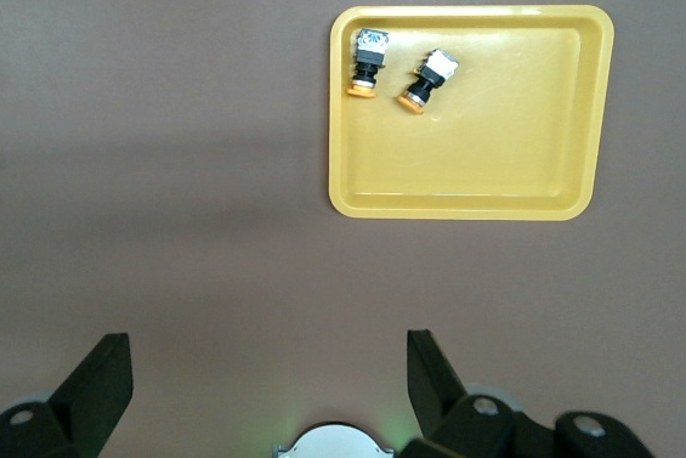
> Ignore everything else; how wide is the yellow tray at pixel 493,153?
Somewhere near 33.8 centimeters.
